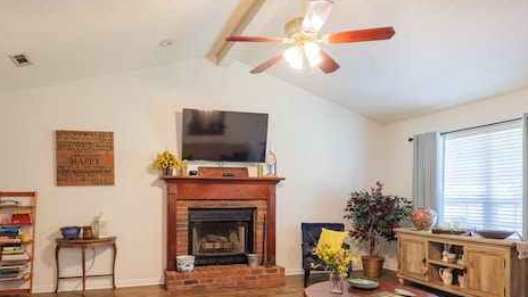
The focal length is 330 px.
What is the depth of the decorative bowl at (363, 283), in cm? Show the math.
Edge pixels: (348, 281), (378, 285)
True size ≈ 25.6 cm
Size in pixels = sqrt((378 - 348)^2 + (285 - 281)^2) = 30 px
Depth = focal length * true size / size in pixels = 330 * 25.6 / 30 = 281.6 cm
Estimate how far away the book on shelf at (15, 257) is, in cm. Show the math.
Edge pixels: (1, 258), (30, 257)
True size ≈ 34.2 cm
Size in pixels = sqrt((30 - 1)^2 + (258 - 257)^2) = 29 px
Depth = focal length * true size / size in pixels = 330 * 34.2 / 29 = 389.2 cm
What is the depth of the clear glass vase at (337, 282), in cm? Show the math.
Edge pixels: (336, 271), (336, 294)
True size ≈ 17.9 cm
Size in pixels = 294 - 271 = 23 px
Depth = focal length * true size / size in pixels = 330 * 17.9 / 23 = 256.8 cm
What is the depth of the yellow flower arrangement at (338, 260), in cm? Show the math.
Edge pixels: (316, 259), (356, 259)
True size ≈ 31.3 cm
Size in pixels = 356 - 316 = 40 px
Depth = focal length * true size / size in pixels = 330 * 31.3 / 40 = 258.2 cm
